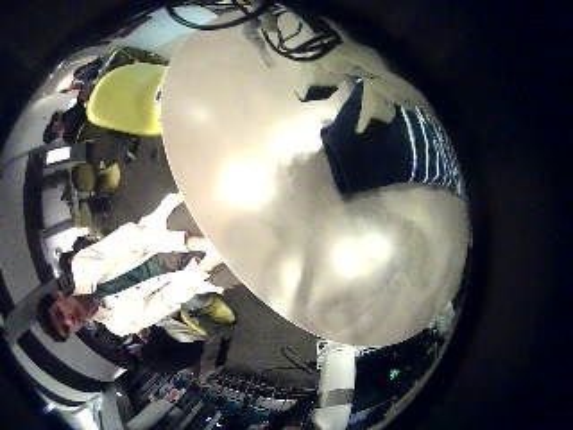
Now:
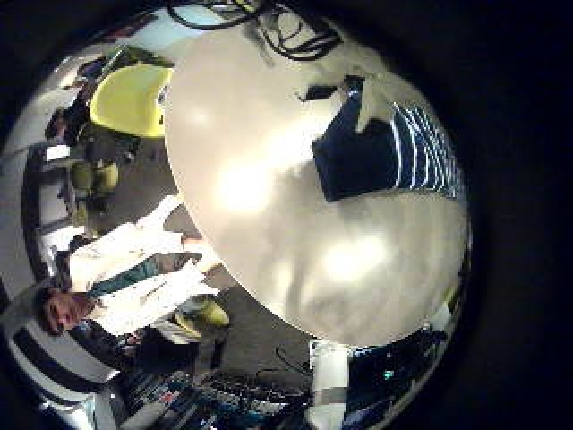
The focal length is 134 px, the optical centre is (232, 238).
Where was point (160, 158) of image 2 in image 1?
[160, 157]
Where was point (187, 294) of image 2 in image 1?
[191, 293]
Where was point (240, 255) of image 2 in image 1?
[244, 254]
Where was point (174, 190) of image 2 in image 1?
[175, 189]
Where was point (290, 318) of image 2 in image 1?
[297, 317]
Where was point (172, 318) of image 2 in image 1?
[178, 316]
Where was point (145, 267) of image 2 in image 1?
[148, 267]
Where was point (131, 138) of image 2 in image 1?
[131, 138]
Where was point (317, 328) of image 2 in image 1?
[325, 328]
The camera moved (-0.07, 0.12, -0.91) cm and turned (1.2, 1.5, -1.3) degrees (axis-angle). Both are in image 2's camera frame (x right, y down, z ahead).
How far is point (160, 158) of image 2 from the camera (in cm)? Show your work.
Same point in image 1: (160, 157)
Lens distortion: too large to triangulate
Estimated depth ~ 120.1 cm
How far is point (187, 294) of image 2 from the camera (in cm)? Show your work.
Same point in image 1: (191, 293)
Lens distortion: small
Corrected for the turn = (191, 293) rotated by (-1.2, -1.5, 1.3) degrees = (185, 296)
Disparity in x = 185 - 187 = -2 px, too small to triangulate
Estimated depth ~ 54.5 cm
